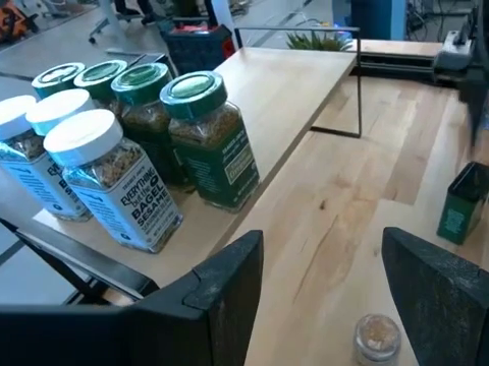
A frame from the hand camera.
**Would cropping away the right half of the photo leave the round green-lidded jar at (x=53, y=81) in it?**
yes

**Starting from the middle of the photo, should the arm slide right or left to avoid the round green-lidded jar at (x=53, y=81)?**
right

